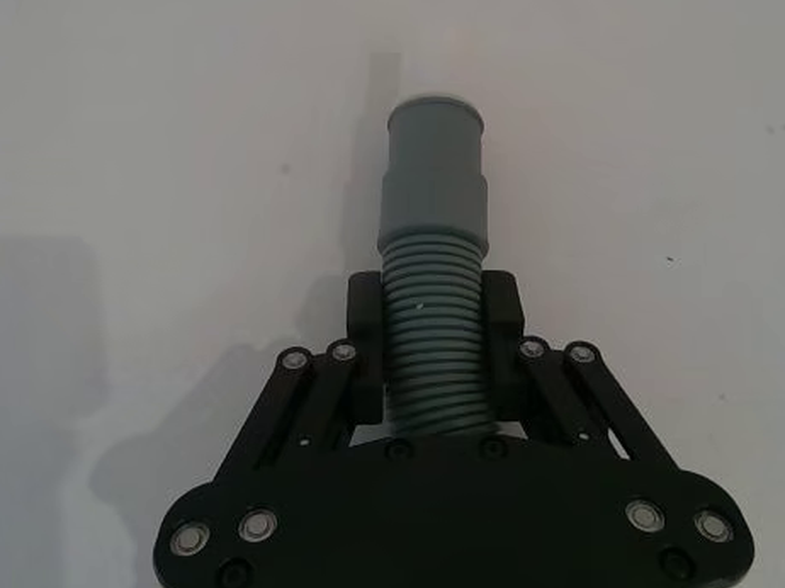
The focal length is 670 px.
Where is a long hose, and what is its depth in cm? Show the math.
Position in the image: (432, 378)
Endpoints: (383, 268), (482, 264)
Size in the image = √((482 − 383)² + (268 − 264)²) = 99 px
Actual size ≈ 2.3 cm
Distance = focal length × actual size / size in the image = 670 × 2.3 / 99 = 15.6 cm
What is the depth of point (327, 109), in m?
0.170
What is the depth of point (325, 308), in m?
0.152
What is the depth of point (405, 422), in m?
0.148
